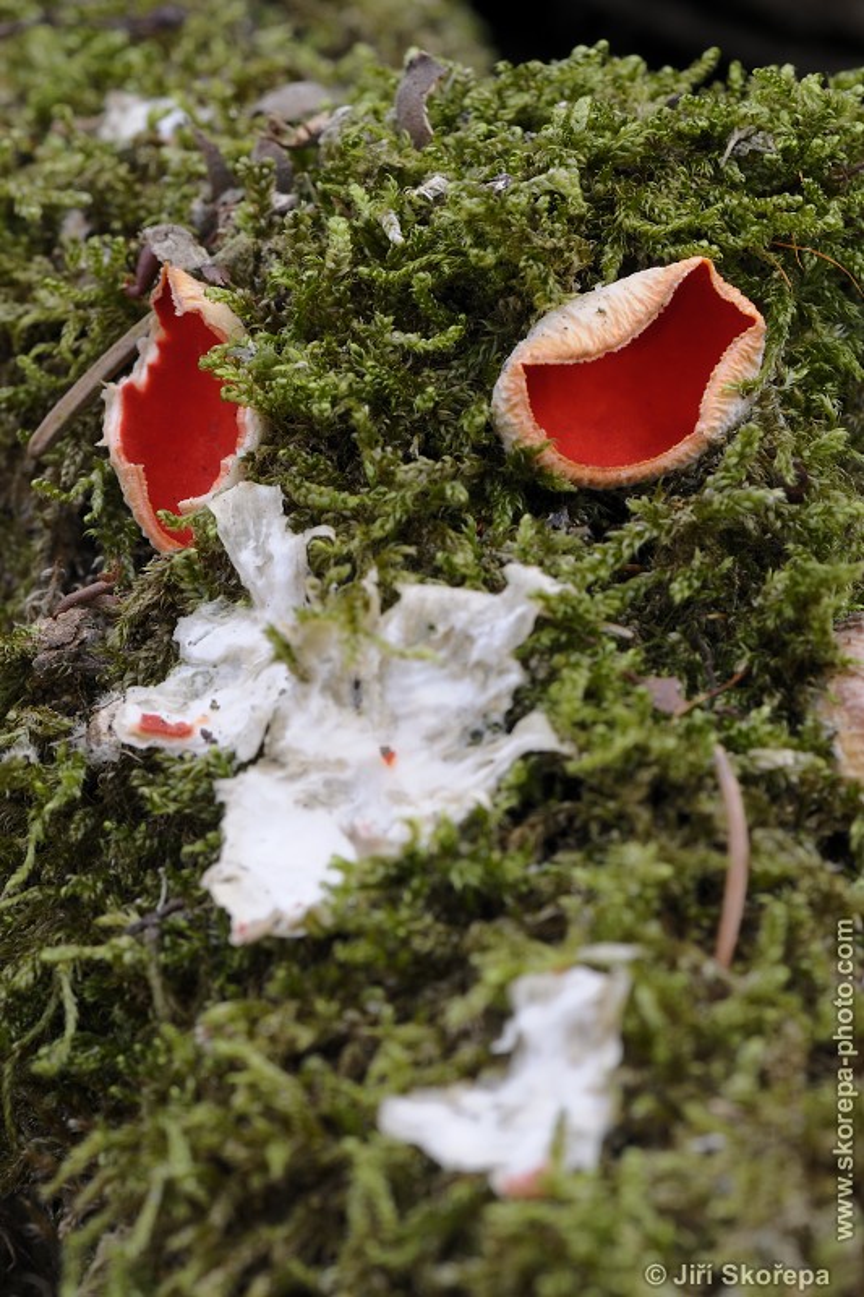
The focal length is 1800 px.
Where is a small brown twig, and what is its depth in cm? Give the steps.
Location: (733, 860)
Opposite edges: (722, 744), (730, 965)
Apparent size = √((730 − 722)² + (965 − 744)²) = 221 px
Actual size ≈ 2.1 cm
Distance from the camera = focal length × actual size / apparent size = 1800 × 2.1 / 221 = 17.1 cm
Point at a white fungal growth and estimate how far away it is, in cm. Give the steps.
Location: (334, 714)
Opposite edges: (218, 785), (555, 590)
Apparent size = √((555 − 218)² + (785 − 590)²) = 389 px
Actual size ≈ 4.0 cm
Distance from the camera = focal length × actual size / apparent size = 1800 × 4.0 / 389 = 18.5 cm
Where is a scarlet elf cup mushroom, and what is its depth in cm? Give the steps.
Location: (177, 412)
Opposite edges: (164, 548), (190, 276)
Apparent size = √((190 − 164)² + (548 − 276)²) = 273 px
Actual size ≈ 3.3 cm
Distance from the camera = focal length × actual size / apparent size = 1800 × 3.3 / 273 = 21.8 cm
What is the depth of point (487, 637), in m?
0.18
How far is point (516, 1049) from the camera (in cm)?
15.9
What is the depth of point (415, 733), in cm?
18.2
